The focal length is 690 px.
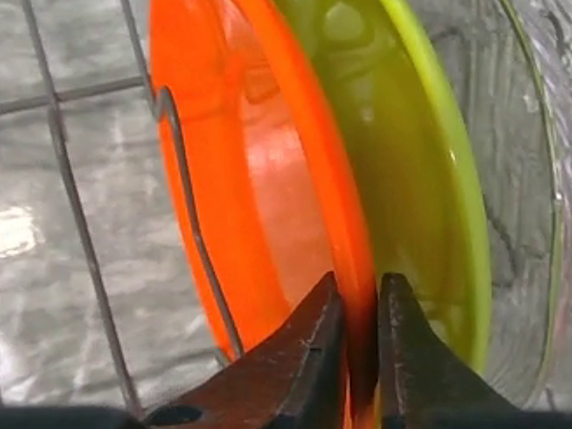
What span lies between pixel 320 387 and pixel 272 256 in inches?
4.02

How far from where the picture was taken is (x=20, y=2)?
0.848 ft

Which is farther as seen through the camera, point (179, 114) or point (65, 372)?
point (65, 372)

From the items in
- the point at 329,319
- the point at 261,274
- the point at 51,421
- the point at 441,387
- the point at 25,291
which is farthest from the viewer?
the point at 25,291

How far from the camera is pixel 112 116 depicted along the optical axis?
0.263 m

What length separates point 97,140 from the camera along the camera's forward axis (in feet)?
0.861

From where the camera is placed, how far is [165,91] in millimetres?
209

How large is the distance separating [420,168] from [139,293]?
0.493 feet

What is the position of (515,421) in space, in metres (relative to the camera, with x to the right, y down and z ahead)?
(0.011, 0.010, 0.033)

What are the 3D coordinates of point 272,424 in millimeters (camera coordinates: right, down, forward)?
(-1, 22, 73)

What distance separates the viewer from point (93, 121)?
262mm

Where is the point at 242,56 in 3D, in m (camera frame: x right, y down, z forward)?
(-0.011, -0.042, 0.185)

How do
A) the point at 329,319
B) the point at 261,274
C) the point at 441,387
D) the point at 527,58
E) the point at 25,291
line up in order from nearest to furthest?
the point at 441,387 → the point at 329,319 → the point at 527,58 → the point at 261,274 → the point at 25,291

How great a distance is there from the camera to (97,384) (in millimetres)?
261

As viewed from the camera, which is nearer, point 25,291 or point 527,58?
point 527,58

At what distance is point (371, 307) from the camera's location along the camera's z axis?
12.8 cm

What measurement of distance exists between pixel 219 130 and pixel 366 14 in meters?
0.067

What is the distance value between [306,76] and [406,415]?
0.241ft

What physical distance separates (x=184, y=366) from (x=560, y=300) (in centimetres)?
15.9

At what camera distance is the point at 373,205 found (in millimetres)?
159

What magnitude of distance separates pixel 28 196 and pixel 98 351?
60mm

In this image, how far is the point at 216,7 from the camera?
7.14 inches

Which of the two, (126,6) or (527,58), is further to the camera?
(126,6)
